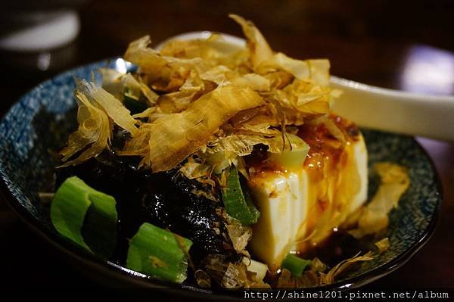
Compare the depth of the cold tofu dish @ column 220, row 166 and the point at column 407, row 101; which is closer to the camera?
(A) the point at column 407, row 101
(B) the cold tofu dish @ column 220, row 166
B
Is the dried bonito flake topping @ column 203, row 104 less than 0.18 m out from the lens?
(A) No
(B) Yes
A
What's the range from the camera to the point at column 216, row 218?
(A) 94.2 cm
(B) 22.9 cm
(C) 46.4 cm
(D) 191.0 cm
B
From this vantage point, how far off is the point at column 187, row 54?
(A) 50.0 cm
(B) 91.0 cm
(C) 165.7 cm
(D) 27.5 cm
D
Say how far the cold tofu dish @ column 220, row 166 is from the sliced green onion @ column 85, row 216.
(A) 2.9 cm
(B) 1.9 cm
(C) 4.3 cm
C
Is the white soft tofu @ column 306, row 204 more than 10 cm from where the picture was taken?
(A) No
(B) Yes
B
